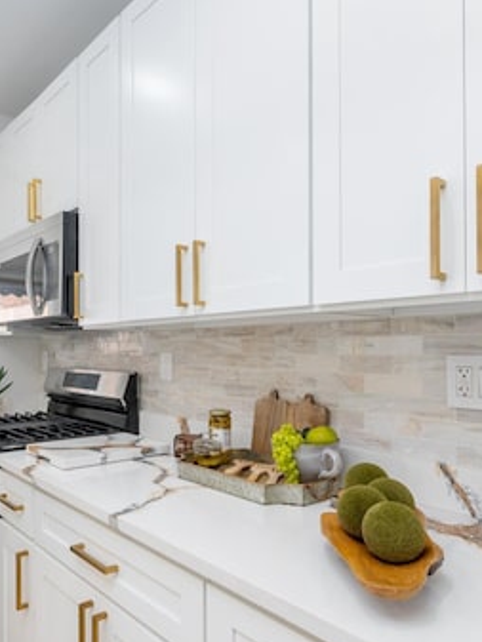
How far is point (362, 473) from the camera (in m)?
1.10
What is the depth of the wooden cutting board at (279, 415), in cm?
162.7
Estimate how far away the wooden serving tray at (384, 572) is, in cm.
80.5
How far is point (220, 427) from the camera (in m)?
1.67
